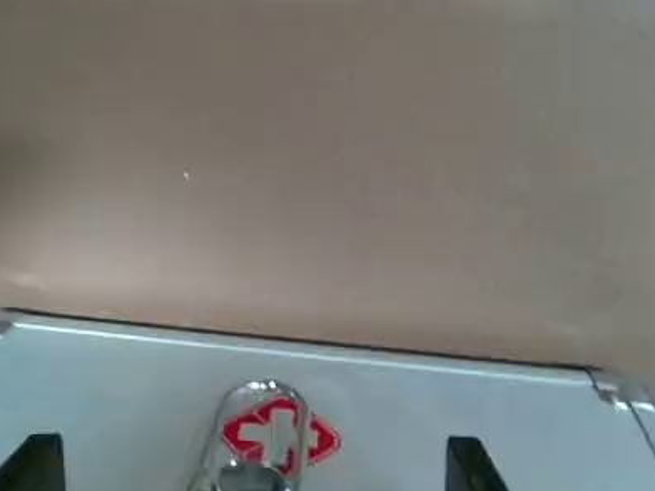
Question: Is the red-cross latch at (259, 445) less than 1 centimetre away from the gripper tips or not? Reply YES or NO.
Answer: NO.

